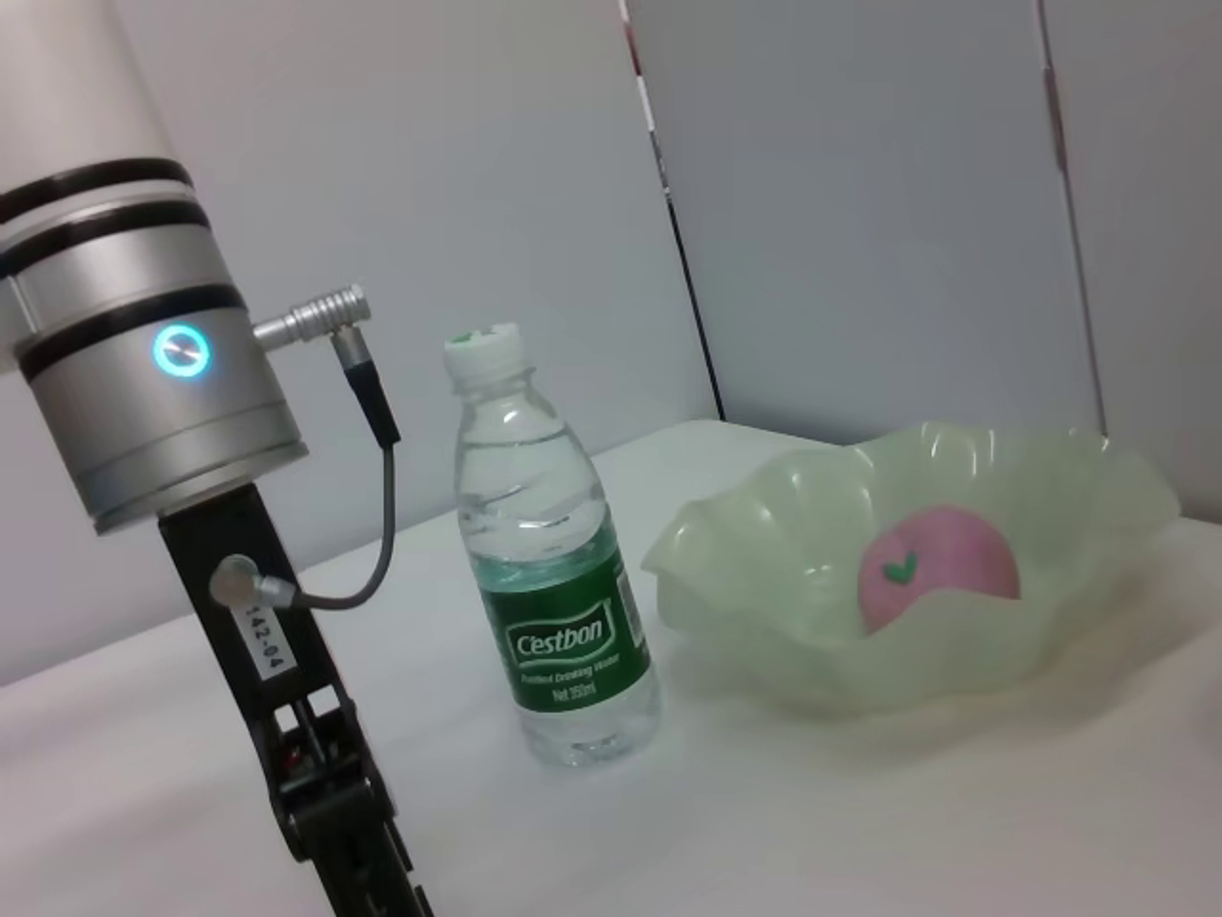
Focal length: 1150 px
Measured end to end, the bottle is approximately 178 mm.
